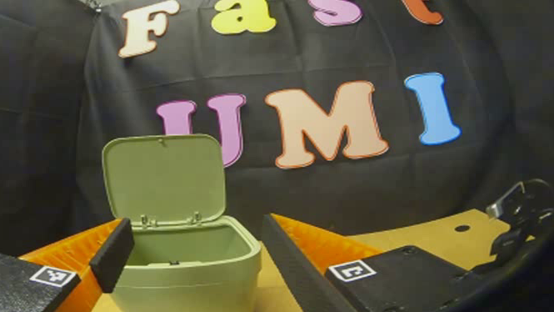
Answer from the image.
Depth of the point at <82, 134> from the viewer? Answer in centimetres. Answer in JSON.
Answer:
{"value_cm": 82.6}
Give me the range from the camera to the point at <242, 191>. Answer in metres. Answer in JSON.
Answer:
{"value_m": 0.873}
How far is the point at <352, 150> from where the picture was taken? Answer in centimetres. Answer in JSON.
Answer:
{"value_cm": 82.2}
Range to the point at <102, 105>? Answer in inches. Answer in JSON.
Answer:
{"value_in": 33.1}
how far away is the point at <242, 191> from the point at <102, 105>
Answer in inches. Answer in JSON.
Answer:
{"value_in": 26.1}
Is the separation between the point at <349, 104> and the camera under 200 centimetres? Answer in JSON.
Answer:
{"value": true}
